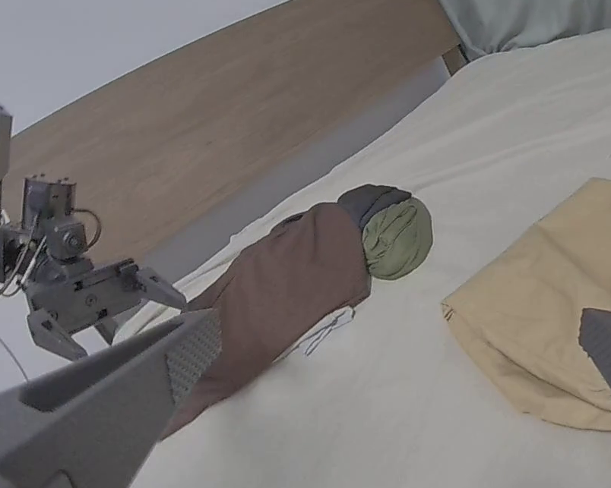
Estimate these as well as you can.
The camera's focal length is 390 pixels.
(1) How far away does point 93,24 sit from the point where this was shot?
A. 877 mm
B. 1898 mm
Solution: A.
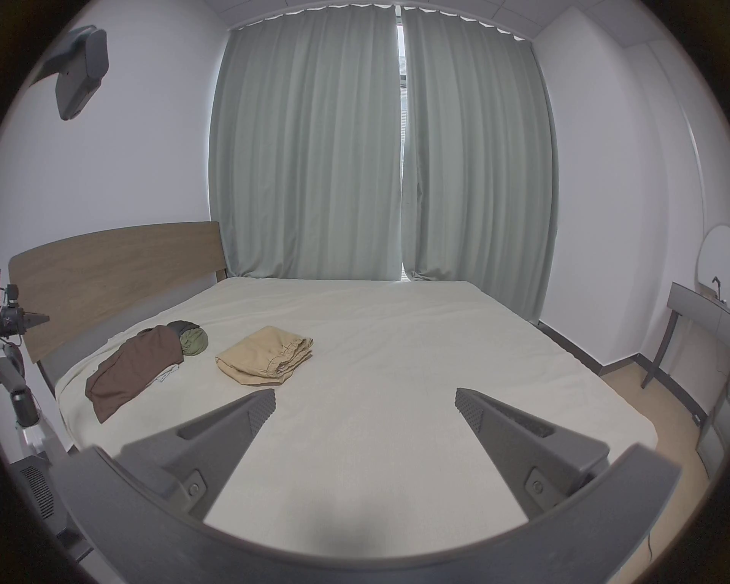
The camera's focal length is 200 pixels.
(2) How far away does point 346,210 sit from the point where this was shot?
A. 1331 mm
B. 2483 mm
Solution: A.
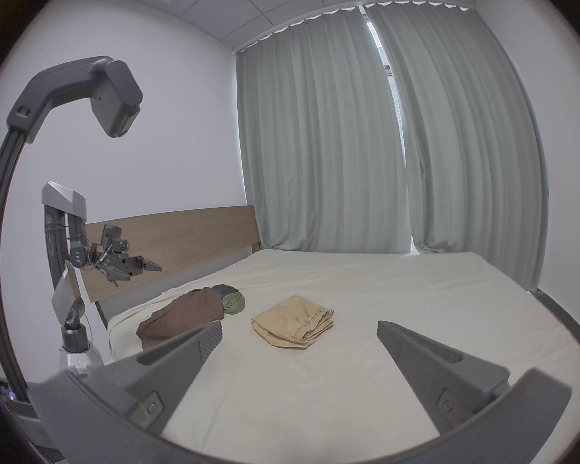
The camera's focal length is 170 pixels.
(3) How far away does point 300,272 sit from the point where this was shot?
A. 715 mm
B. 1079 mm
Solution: B.
